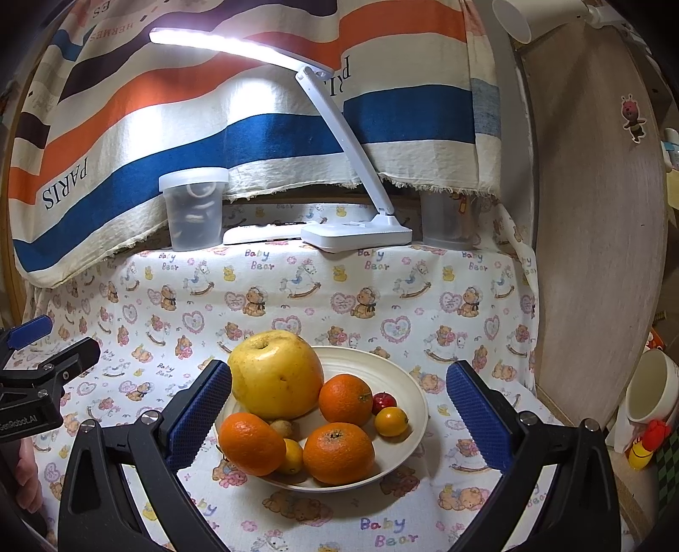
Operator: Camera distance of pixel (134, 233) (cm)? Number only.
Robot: 27.7
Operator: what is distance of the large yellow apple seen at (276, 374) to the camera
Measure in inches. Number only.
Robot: 7.5
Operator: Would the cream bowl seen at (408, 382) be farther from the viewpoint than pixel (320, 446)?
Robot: Yes
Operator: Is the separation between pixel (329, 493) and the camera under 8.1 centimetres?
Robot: No
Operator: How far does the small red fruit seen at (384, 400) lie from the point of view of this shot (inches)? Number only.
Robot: 8.7
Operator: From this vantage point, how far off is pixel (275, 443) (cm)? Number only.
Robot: 13.5
